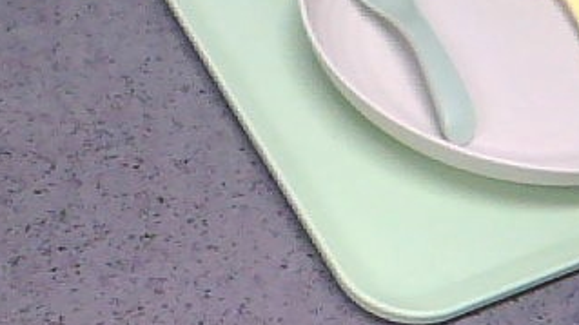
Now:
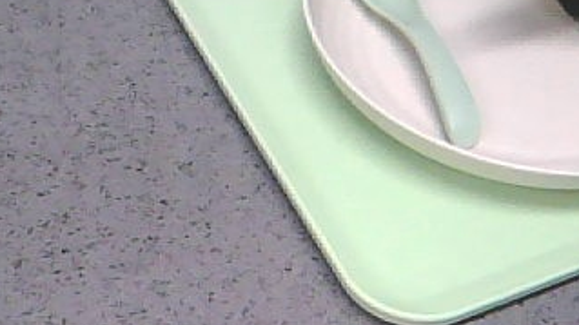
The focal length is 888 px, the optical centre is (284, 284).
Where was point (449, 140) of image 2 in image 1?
[444, 137]
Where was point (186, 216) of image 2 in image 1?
[182, 214]
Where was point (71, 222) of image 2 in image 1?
[68, 219]
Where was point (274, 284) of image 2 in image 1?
[270, 281]
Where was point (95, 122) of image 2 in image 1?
[92, 120]
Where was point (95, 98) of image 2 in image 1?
[92, 96]
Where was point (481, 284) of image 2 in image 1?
[476, 280]
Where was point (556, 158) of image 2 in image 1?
[551, 155]
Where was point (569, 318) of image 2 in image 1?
[563, 314]
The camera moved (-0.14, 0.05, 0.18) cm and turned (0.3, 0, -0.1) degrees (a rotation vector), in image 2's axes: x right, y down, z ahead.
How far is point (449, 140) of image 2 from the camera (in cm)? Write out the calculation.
Same point in image 1: (444, 137)
Lens distortion: small
Without the rotation = (444, 137) rotated by (-0.3, 0, 0.1) degrees = (444, 142)
Parallax in x = 444 - 449 = -5 px, too small to triangulate
Depth by eye ≈ 40.8 cm
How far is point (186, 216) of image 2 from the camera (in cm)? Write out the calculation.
Same point in image 1: (182, 214)
Lens distortion: small
Without the rotation = (182, 214) rotated by (-0.3, 0, 0.1) degrees = (182, 218)
Parallax in x = 182 - 186 = -4 px, too small to triangulate
Depth by eye ≈ 38.3 cm
